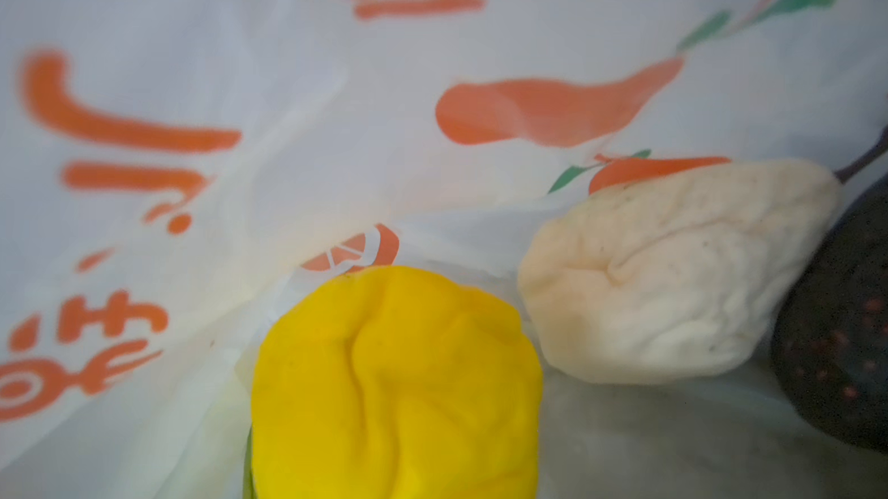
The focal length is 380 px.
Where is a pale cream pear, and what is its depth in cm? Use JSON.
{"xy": [672, 272], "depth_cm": 10.1}
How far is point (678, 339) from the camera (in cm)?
10.4
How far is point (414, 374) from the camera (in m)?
0.071
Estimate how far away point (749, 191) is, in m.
0.105
